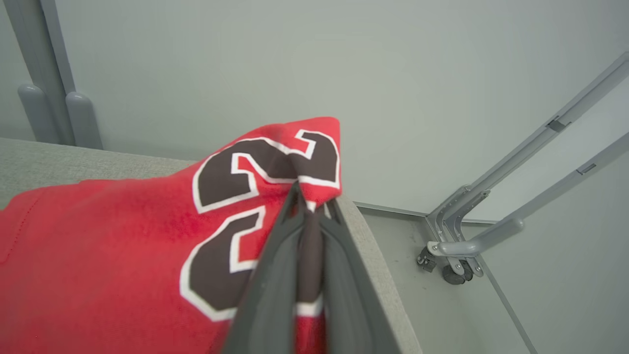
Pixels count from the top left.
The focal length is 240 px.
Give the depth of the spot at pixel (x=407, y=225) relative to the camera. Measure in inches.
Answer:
about 29.3 in
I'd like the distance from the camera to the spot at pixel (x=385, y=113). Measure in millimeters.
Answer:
about 525 mm
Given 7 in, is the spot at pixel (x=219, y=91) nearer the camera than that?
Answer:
nope
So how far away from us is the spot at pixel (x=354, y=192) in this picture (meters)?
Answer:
about 0.726 m
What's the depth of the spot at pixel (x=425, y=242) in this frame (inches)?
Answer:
about 28.7 in
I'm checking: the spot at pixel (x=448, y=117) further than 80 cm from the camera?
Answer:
nope
